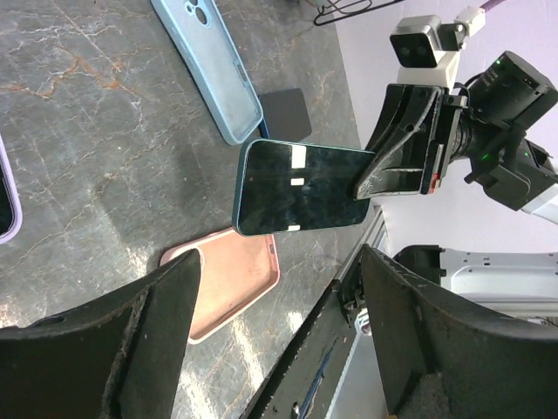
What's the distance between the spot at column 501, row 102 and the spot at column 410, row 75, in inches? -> 3.7 inches
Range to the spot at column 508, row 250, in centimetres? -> 82.0 centimetres
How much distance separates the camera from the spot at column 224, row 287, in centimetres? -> 30.8 centimetres
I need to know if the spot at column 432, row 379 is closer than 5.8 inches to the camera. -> yes
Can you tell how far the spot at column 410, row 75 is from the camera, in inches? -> 13.4 inches
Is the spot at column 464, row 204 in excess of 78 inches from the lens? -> no
